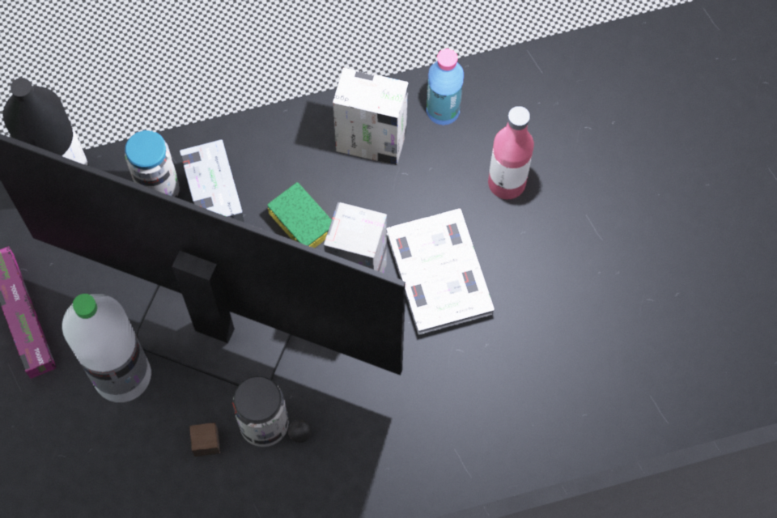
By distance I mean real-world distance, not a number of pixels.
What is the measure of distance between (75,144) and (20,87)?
0.18 metres

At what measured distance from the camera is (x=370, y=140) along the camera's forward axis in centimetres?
234.6

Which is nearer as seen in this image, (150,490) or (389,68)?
(150,490)

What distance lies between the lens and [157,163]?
7.352ft

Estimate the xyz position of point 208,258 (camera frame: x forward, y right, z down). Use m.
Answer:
(2.037, -0.244, -0.001)

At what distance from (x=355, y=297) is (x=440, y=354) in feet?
1.22

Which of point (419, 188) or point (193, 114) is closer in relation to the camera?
point (419, 188)

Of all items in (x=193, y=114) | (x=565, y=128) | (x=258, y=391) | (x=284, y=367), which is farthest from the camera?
(x=193, y=114)

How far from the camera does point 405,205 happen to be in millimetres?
2380

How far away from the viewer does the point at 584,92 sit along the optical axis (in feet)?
8.06

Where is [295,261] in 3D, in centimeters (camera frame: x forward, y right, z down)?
(191.6, -11.9, 0.4)

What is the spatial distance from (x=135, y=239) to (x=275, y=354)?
314mm

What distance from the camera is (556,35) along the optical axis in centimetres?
249.5

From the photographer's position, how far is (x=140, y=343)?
89.88 inches

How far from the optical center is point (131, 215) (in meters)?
2.00

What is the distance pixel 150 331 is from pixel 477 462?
0.54 metres

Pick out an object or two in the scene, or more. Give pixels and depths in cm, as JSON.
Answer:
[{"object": "monitor", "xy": [212, 269], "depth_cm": 203.8}, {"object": "cube", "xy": [205, 439], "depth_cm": 219.9}]

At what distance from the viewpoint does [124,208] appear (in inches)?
78.00
